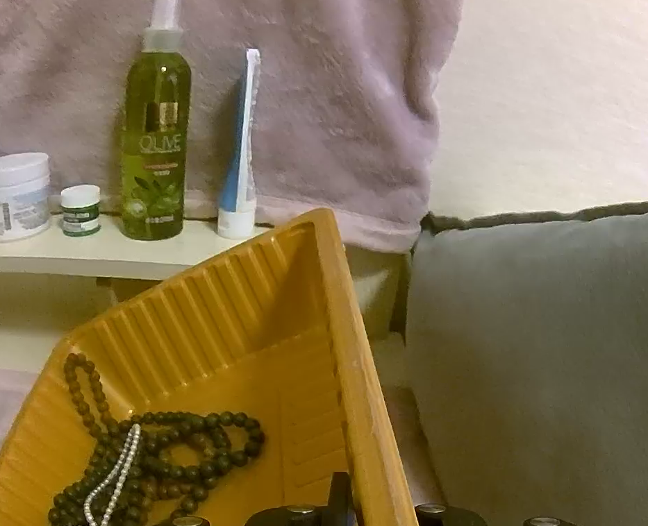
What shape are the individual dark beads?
Round, like little balls

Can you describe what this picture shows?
A tilted yellow-orange tray holds strings of beads, with a green bottle, a tube and two jars on a shelf behind it and a grey cushion to the right.

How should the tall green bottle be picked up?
Grip its body gently, keeping it upright

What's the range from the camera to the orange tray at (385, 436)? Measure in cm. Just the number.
12.4

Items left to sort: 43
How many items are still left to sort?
43 items

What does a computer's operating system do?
It manages the computer's hardware and lets other programs run.

